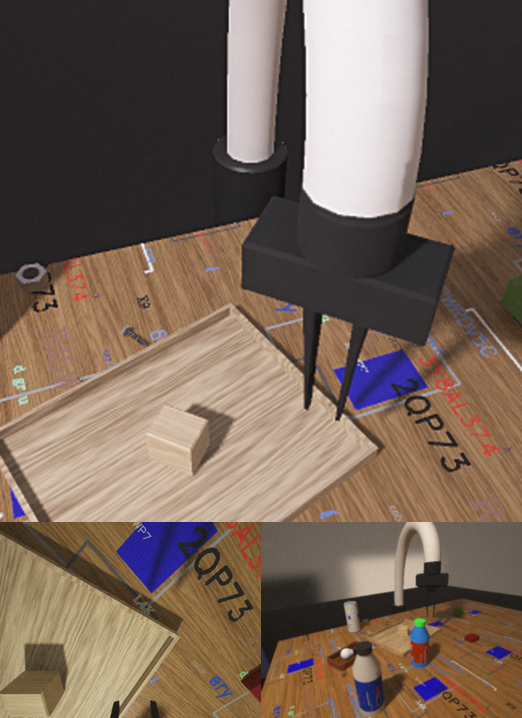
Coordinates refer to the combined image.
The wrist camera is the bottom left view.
Is the block seen at (33, 693) positioned less than 7 centimeters from the arm's fingertips?
(A) Yes
(B) No
Answer: B
